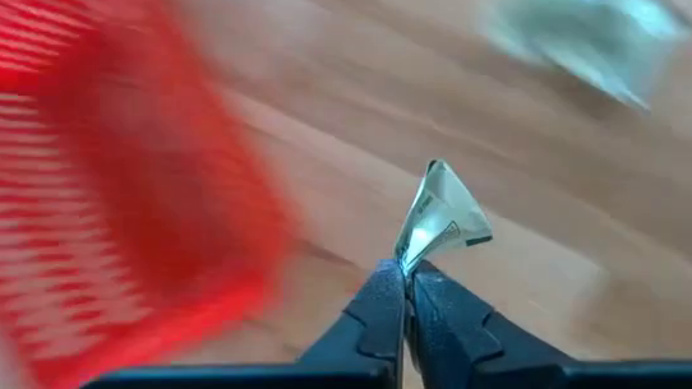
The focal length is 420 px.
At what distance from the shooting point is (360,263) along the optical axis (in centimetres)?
18.1

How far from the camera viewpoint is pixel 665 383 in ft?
0.111

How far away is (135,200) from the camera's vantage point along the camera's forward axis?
206 mm

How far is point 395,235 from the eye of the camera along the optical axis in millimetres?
174

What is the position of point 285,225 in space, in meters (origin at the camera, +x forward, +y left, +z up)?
(0.189, 0.027, -0.014)

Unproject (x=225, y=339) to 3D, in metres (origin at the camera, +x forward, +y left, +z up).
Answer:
(0.208, 0.060, -0.072)

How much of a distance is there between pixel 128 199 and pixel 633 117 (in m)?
0.218

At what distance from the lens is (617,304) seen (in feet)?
0.498

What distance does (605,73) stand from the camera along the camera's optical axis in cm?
14.1

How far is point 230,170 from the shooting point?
7.58 inches

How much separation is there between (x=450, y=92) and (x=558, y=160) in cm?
4.8

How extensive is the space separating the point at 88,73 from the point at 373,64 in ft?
0.445

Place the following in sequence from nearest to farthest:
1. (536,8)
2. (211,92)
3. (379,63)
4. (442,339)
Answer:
1. (442,339)
2. (536,8)
3. (379,63)
4. (211,92)

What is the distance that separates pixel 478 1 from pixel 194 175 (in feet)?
0.464

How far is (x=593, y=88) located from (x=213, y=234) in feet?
0.556

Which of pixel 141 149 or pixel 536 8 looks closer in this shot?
pixel 536 8

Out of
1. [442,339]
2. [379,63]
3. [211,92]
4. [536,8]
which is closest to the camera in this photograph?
[442,339]

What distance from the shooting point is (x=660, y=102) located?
138 millimetres

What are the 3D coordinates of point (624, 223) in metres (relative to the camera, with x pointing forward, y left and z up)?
(0.147, -0.103, -0.011)

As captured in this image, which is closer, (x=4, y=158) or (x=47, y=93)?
(x=4, y=158)

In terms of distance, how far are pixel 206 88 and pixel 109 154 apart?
0.196 feet

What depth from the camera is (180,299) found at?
203 mm

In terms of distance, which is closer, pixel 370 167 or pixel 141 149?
pixel 370 167
